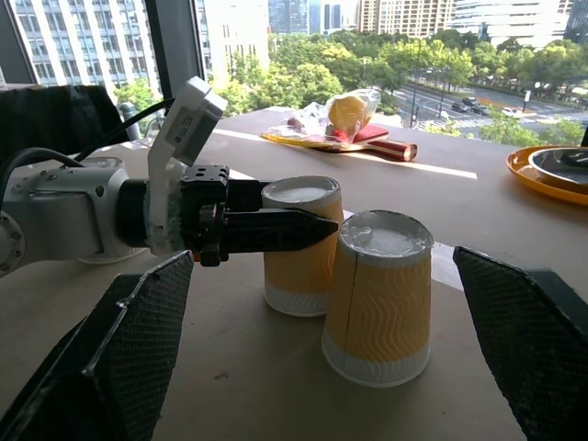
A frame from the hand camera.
* **the cup located at (301, 272) z distance from camera:** 25.3cm.
* **distance camera to the point at (359, 201):** 43.7cm.
* **dist the point at (359, 201) to the point at (530, 248):** 17.9cm.
